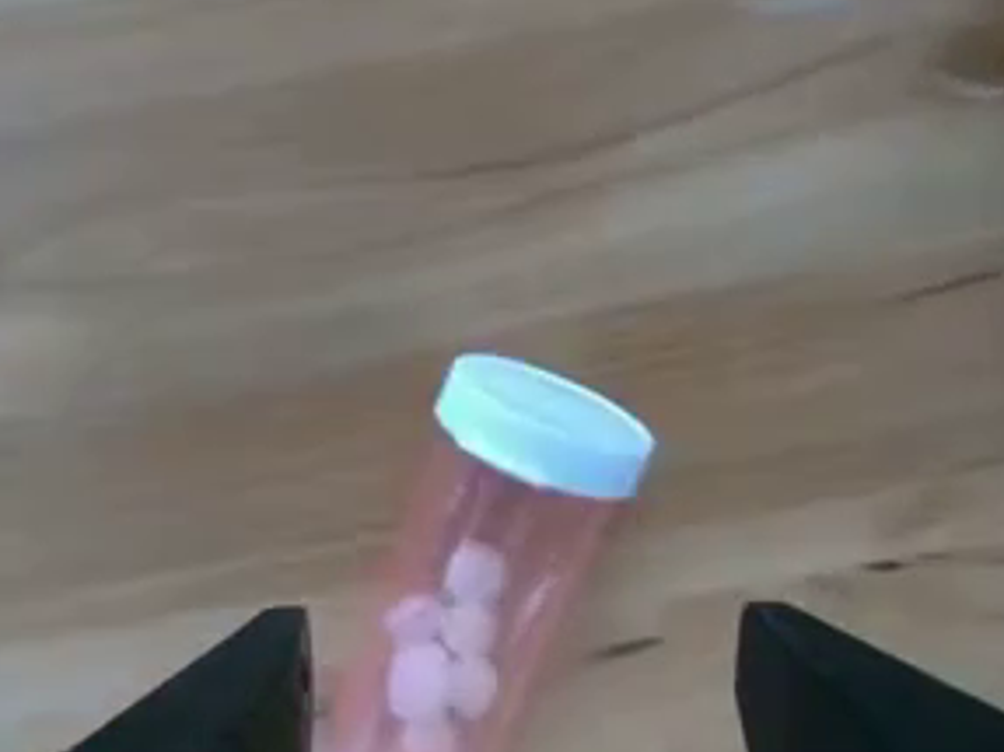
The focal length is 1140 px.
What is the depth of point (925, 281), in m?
0.16
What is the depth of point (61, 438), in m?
0.16
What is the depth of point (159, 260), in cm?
15.1
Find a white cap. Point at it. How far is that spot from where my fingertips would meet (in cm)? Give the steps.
Where the fingertips would meet: pixel (545, 652), depth ≈ 10.9 cm
White cap: pixel (550, 421), depth ≈ 15.4 cm
Forward = object depth - fingertip depth = 15.4 - 10.9 = 4.5 cm
Right of the fingertips ≈ 0.5 cm
Down from the fingertips ≈ -2.4 cm
Straight-line distance = sqrt(forward^2 + right^2 + down^2) = sqrt(4.5^2 + 0.5^2 + (-2.4)^2) = 5.1 cm
